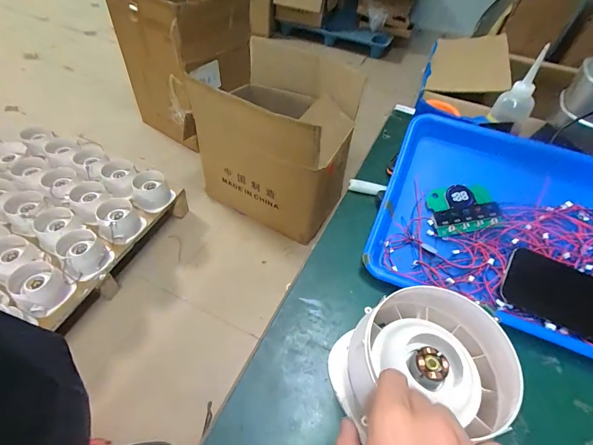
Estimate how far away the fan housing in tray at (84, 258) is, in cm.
103.4
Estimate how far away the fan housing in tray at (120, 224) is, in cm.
113.7
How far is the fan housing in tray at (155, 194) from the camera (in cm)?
124.4
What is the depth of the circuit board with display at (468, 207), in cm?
41.7
